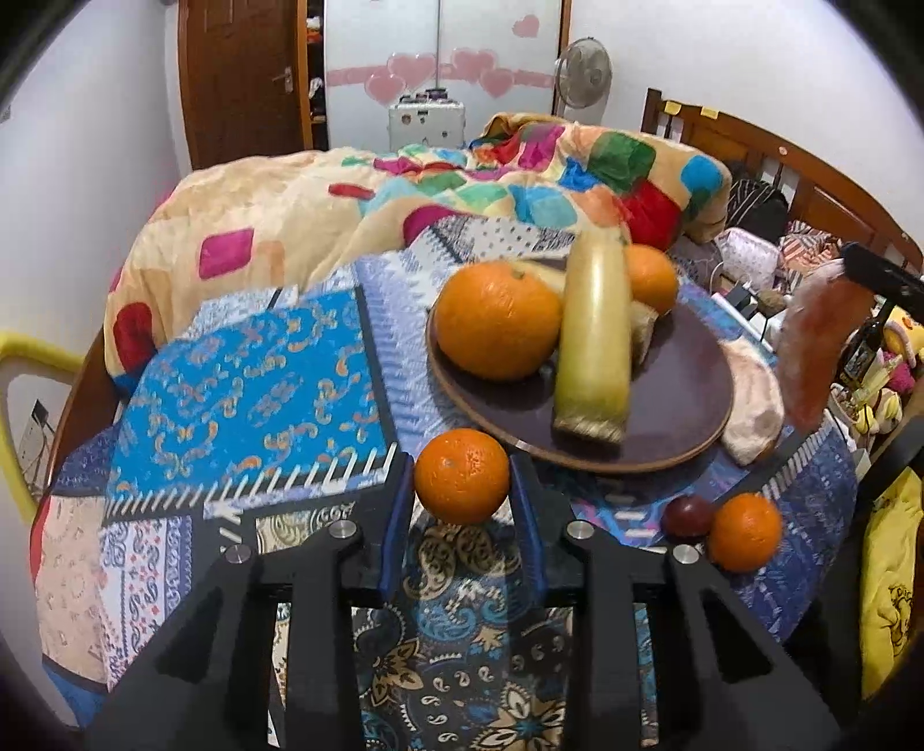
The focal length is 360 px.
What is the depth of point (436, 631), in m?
0.108
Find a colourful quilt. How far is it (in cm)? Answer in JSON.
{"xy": [258, 222], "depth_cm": 43.6}
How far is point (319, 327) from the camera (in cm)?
23.7
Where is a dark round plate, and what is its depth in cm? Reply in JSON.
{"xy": [681, 387], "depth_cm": 18.9}
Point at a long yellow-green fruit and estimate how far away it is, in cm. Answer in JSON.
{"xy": [595, 345], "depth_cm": 15.1}
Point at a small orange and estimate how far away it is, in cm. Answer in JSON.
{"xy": [460, 470], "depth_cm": 10.9}
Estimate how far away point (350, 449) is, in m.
0.169
